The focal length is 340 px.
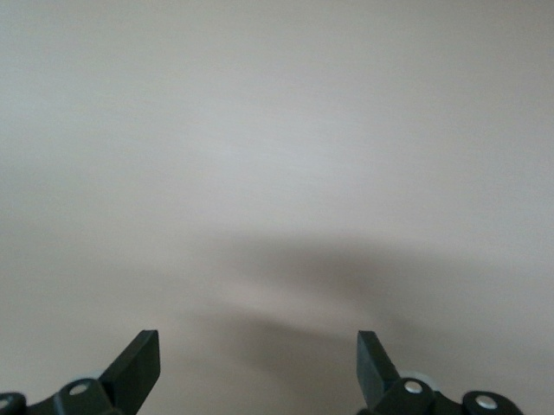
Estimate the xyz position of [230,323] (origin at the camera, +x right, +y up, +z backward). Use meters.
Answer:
(-0.037, -0.084, -0.251)

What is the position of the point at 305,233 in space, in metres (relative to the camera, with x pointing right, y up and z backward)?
(0.018, -0.016, -0.242)

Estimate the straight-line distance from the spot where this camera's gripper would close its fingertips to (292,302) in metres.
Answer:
0.083

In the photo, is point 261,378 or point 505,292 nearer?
point 505,292

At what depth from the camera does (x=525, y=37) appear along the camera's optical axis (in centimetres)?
21.8

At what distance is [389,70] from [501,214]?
12.5cm

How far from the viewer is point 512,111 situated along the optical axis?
0.220 m

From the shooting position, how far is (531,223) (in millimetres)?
223

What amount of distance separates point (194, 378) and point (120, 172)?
0.168 m

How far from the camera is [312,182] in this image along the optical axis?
0.785 feet

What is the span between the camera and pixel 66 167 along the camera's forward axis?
0.261 metres

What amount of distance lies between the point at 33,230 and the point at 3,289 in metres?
0.056

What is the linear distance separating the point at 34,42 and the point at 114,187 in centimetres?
13.0

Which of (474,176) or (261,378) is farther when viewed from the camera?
(261,378)

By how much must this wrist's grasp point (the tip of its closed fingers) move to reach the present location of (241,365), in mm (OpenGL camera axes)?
(-18, -54, -87)

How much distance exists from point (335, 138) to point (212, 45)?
0.113 meters

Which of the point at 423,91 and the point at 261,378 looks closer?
the point at 423,91

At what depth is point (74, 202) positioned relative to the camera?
0.261 m

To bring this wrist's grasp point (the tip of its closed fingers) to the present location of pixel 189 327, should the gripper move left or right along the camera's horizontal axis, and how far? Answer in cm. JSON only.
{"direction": "left", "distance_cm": 5.9}

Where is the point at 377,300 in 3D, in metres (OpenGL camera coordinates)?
(0.070, -0.063, -0.238)

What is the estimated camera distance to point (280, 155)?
241 mm

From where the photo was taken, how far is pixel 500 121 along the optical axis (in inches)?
8.73

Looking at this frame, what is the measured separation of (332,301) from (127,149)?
191mm

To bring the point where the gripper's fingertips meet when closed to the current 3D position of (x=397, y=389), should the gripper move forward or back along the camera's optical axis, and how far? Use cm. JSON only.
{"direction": "back", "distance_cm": 6.1}

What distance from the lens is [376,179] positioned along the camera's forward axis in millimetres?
234
